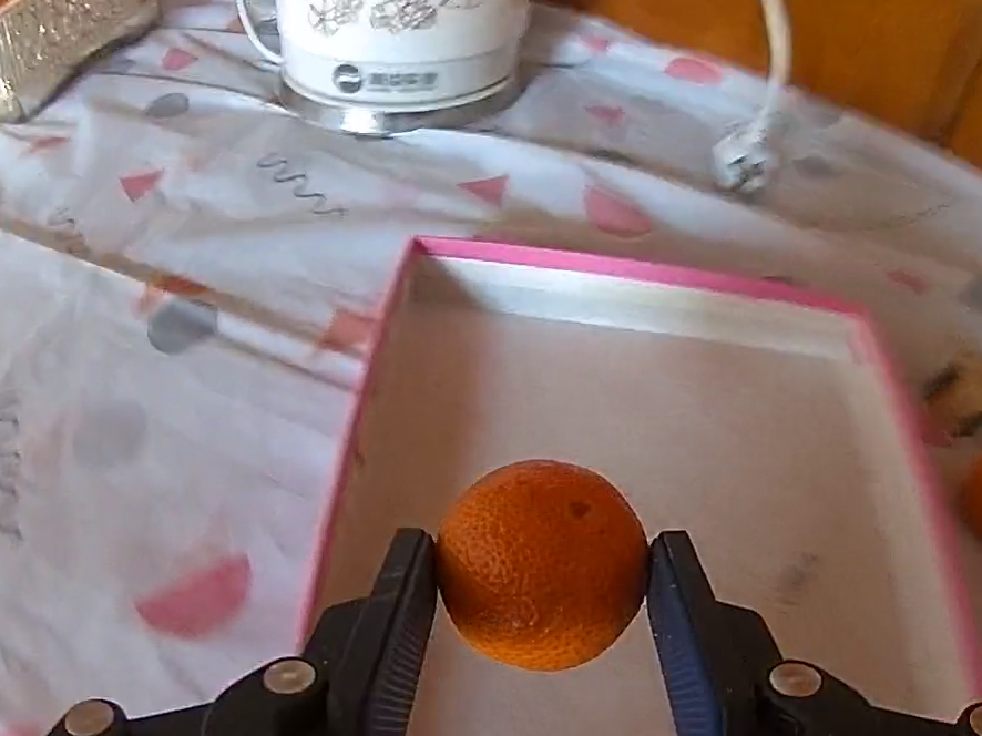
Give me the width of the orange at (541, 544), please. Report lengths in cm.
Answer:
3.6 cm
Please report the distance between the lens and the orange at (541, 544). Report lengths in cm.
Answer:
10.6 cm
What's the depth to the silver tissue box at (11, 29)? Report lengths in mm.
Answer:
301 mm
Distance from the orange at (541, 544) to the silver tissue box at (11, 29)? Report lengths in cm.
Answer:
46.4 cm
